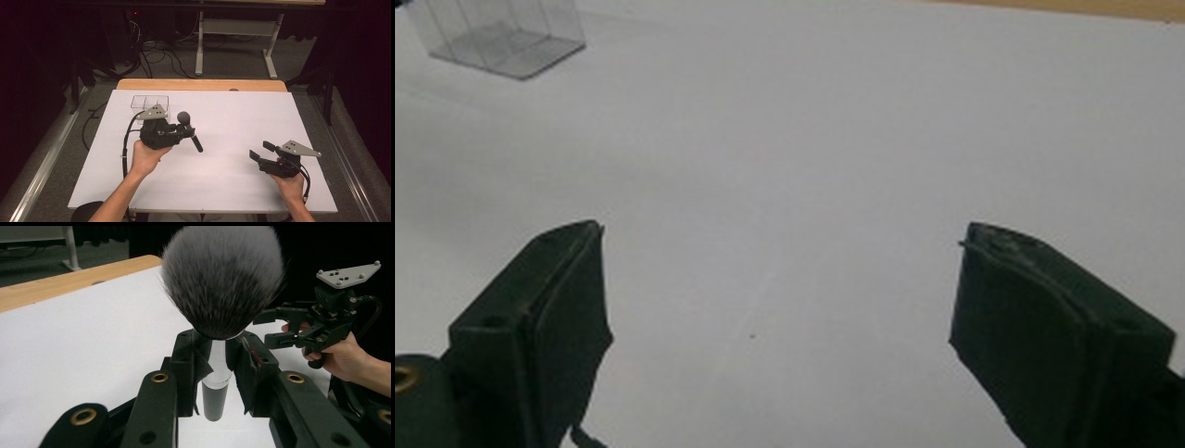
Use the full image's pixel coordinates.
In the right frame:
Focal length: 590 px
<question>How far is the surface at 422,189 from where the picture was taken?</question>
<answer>About 28.0 cm from the camera.</answer>
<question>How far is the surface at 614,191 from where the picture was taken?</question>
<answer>About 26.5 cm from the camera.</answer>
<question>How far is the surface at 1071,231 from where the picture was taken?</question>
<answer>About 22.4 cm from the camera.</answer>
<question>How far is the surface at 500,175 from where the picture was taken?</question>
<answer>About 28.3 cm from the camera.</answer>
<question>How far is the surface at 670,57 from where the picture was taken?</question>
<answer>About 37.3 cm from the camera.</answer>
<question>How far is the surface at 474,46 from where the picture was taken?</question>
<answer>About 37.5 cm from the camera.</answer>
